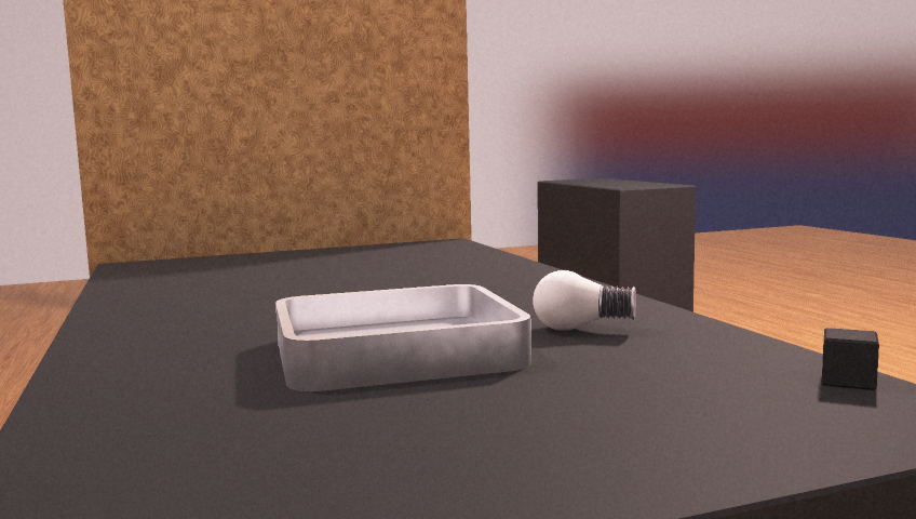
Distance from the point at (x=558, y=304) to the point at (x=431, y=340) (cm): 13.7
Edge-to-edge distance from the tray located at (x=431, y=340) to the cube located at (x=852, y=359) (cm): 18.0
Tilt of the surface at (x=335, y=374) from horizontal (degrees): 90
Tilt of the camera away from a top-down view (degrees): 81
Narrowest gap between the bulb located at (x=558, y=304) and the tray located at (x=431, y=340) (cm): 3.2
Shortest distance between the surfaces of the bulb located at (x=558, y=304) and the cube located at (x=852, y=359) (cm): 14.1
